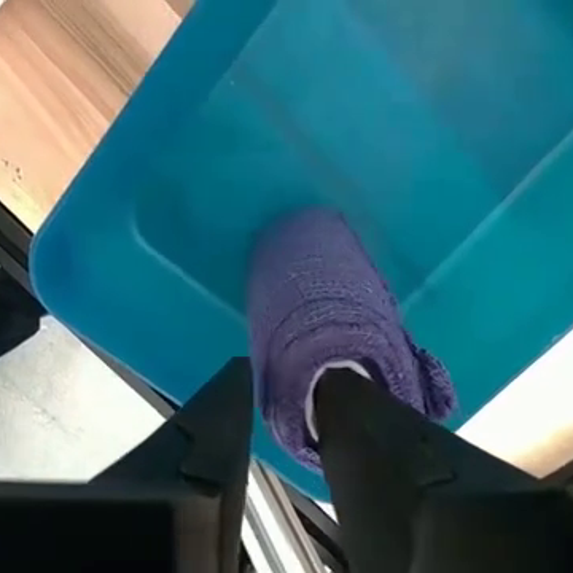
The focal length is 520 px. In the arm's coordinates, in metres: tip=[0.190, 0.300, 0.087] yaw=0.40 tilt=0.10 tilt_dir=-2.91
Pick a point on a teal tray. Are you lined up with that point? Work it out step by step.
Teal tray: at (489, 144)
Going straight down, the gripper lands at: (284, 378)
Gap right in the image ~ 0.070 m
Gap up in the image ~ 0.041 m
Image right, in the arm's axes = (cos(yaw), sin(yaw)) = (cos(0.40), sin(0.40)) = (0.921, 0.389)
Image up, in the arm's axes = (-sin(yaw), cos(yaw)) = (-0.389, 0.921)
Move = gap right * image right + gap up * image up = 0.070 * (0.921, 0.389) + 0.041 * (-0.389, 0.921) = (0.049, 0.065) m
New position = tip + move = (0.190, 0.300) + (0.049, 0.065) = (0.239, 0.365) m
Distance to move = sqrt(0.049**2 + 0.065**2) = 0.081 m
Lined up (within 0.02 m)? 0.081 >= 0.02, so no
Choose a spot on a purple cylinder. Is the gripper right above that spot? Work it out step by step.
Purple cylinder: at (322, 311)
Going straight down, the gripper lands at: (284, 378)
Gap right in the image ~ 0.008 m
Gap up in the image ~ 0.011 m
Image right, in the arm's axes = (cos(yaw), sin(yaw)) = (cos(0.40), sin(0.40)) = (0.921, 0.389)
Image up, in the arm's axes = (-sin(yaw), cos(yaw)) = (-0.389, 0.921)
Move = gap right * image right + gap up * image up = 0.008 * (0.921, 0.389) + 0.011 * (-0.389, 0.921) = (0.003, 0.013) m
New position = tip + move = (0.190, 0.300) + (0.003, 0.013) = (0.193, 0.313) m
Distance to move = sqrt(0.003**2 + 0.013**2) = 0.013 m
Lined up (within 0.02 m)? 0.013 < 0.02, so yes
